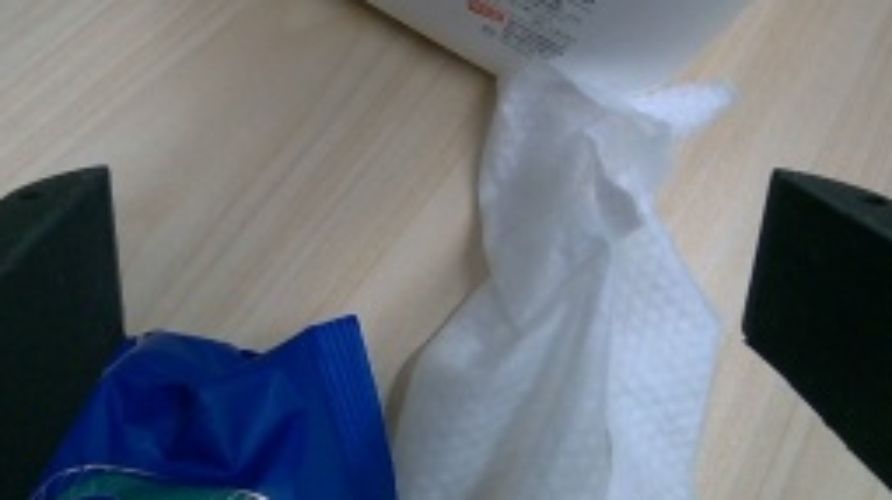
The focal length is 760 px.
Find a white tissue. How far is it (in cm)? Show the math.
Location: (561, 375)
Edges: (453, 317), (715, 334)
Apparent size = √((715 − 453)² + (334 − 317)²) = 263 px
True size ≈ 6.3 cm
Depth = focal length × true size ÷ apparent size = 760 × 6.3 ÷ 263 = 18.2 cm
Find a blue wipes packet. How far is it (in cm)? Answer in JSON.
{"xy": [222, 473], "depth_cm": 11.1}
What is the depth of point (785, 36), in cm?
24.0
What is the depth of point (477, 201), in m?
0.20
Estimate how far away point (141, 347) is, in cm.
12.7
